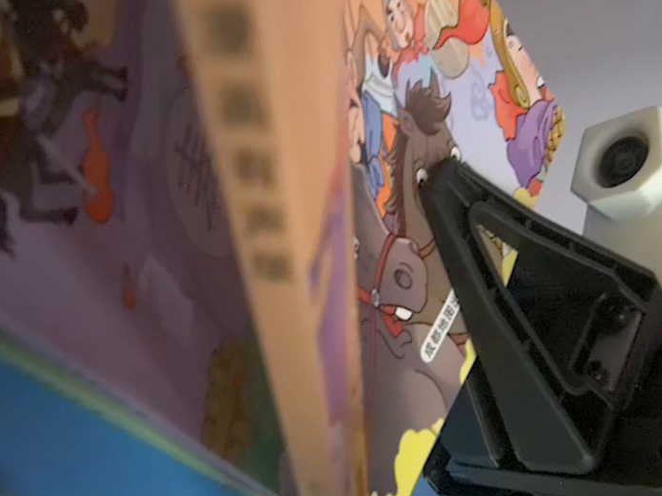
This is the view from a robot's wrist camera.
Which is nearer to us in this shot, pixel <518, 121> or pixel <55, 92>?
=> Pixel <55, 92>.
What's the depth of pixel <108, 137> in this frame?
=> 0.115 m.
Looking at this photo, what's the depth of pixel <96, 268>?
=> 0.109 m.
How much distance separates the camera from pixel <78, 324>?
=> 0.104 m.
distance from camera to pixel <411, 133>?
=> 0.166 m.
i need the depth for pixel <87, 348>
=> 0.105 m.
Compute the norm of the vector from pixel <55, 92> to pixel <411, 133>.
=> 0.089 m.
